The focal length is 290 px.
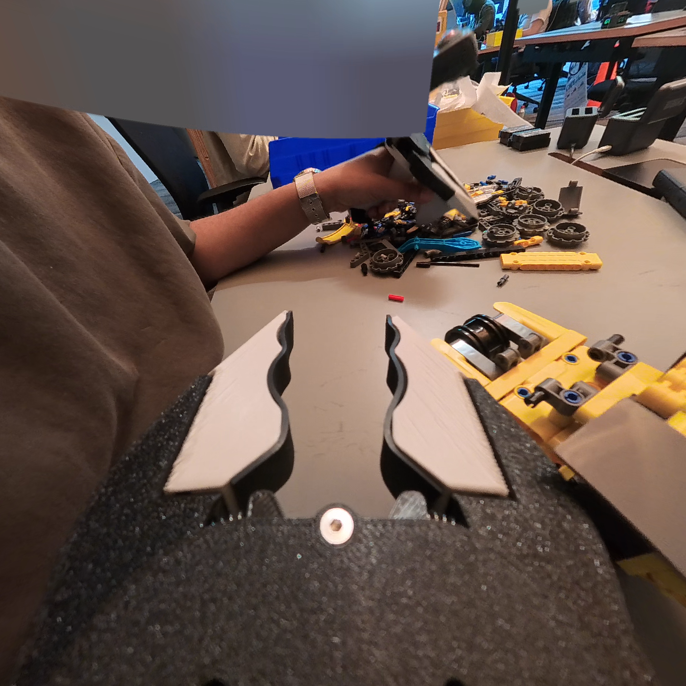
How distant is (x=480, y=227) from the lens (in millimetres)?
383

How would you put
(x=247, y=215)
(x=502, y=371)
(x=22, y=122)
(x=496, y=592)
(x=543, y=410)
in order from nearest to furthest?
(x=496, y=592)
(x=543, y=410)
(x=502, y=371)
(x=22, y=122)
(x=247, y=215)

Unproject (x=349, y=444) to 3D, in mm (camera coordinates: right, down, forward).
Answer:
(4, 72, 203)

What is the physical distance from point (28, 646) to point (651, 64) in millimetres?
2876

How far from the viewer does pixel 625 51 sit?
5.199ft

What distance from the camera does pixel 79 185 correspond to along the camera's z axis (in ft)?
0.718

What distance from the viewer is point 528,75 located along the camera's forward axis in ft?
9.354

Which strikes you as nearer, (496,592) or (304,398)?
(496,592)

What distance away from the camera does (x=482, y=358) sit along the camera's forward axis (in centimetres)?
14.8

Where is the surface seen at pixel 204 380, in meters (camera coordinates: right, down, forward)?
(-0.044, 0.012, 0.091)

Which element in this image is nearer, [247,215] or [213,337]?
[213,337]

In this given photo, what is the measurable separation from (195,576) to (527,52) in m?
3.472

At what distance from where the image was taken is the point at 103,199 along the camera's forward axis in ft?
0.757

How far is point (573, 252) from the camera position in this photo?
0.305m

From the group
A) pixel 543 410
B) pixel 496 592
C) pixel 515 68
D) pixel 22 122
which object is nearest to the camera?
pixel 496 592

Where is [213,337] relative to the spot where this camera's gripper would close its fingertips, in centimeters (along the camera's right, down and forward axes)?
(-12.9, 0.9, 13.3)

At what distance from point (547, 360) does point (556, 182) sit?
466 millimetres

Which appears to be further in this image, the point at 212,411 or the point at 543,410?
the point at 543,410

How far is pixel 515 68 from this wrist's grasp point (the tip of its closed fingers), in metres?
3.919

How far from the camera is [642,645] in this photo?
122mm

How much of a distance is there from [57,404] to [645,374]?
285 millimetres

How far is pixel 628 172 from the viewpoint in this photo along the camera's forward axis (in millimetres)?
437

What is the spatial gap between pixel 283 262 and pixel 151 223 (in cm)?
16.7

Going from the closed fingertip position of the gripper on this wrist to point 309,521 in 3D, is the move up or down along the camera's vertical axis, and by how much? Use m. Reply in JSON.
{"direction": "down", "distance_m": 0.047}

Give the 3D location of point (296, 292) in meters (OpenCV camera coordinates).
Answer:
(-0.056, -0.060, 0.343)

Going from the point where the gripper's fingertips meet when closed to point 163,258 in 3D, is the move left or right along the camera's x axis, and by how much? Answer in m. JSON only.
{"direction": "left", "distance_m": 0.164}
